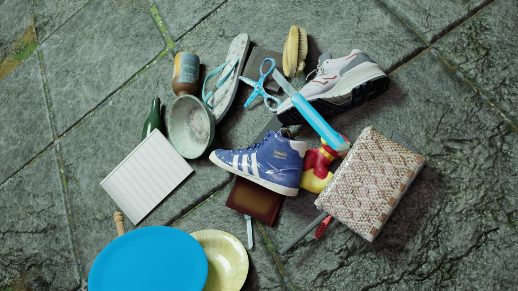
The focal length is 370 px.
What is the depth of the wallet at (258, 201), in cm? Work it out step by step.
Edges: (230, 190), (279, 211)
Actual size parallel to the image plane: about 11.4 cm
Apparent size = sqrt((279 - 230)^2 + (211 - 190)^2) = 53 px
Distance from the camera = focal length * actual size / apparent size = 370 * 11.4 / 53 = 79.6 cm
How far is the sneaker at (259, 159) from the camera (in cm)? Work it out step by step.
Edges: (210, 153), (298, 192)
Actual size parallel to the image plane: about 20.2 cm
Apparent size = sqrt((298 - 210)^2 + (192 - 153)^2) = 96 px
Distance from the camera = focal length * actual size / apparent size = 370 * 20.2 / 96 = 77.9 cm
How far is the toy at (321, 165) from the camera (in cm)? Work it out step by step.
Edges: (327, 143), (300, 187)
Actual size parallel to the image plane: about 10.5 cm
Apparent size = sqrt((327 - 300)^2 + (187 - 143)^2) = 52 px
Distance from the camera = focal length * actual size / apparent size = 370 * 10.5 / 52 = 74.7 cm
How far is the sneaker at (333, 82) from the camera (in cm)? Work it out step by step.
Edges: (277, 117), (384, 71)
Actual size parallel to the image plane: about 25.0 cm
Apparent size = sqrt((384 - 277)^2 + (117 - 71)^2) = 116 px
Distance from the camera = focal length * actual size / apparent size = 370 * 25.0 / 116 = 79.7 cm
